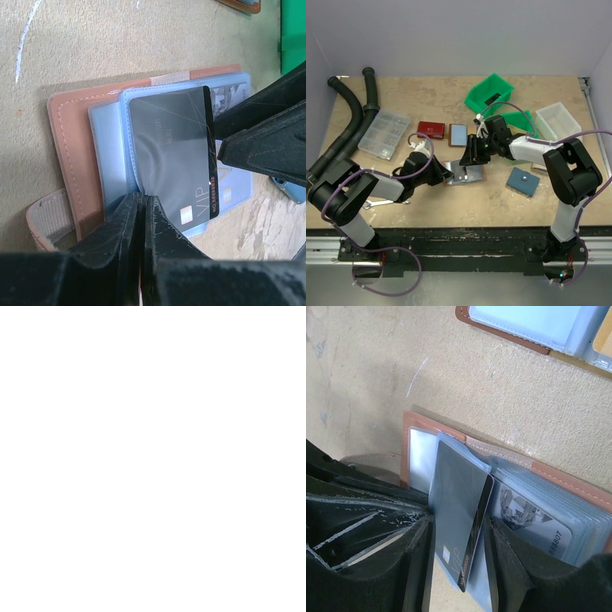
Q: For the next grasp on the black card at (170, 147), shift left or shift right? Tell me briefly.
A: Hmm, right.
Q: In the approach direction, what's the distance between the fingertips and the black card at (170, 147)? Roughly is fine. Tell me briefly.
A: 2 centimeters or so.
